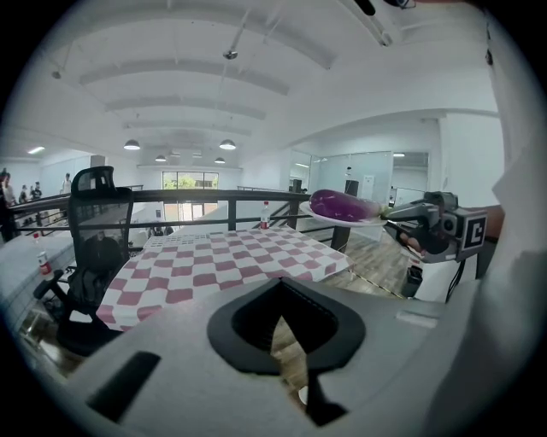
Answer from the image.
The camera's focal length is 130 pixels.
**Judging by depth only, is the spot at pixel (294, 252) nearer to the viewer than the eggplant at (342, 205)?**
no

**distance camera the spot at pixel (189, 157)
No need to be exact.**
It's 505 cm away.

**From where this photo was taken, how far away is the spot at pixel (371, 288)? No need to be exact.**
The camera is 138 cm from the spot at pixel (371, 288).

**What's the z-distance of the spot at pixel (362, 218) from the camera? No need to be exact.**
Around 20 cm.

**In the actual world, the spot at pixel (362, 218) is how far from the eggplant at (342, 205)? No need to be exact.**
It comes to 5 cm.

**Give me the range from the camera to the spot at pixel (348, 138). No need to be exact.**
About 346 cm from the camera.

